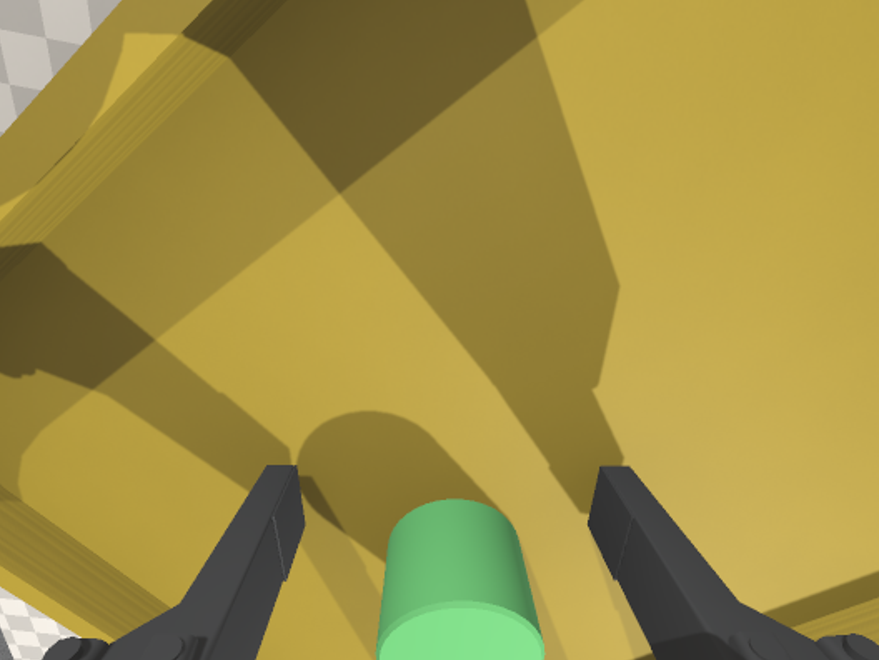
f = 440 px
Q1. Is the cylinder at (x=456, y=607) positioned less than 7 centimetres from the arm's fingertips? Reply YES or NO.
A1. YES.

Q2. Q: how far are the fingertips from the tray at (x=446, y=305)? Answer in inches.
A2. approx 2.0 inches

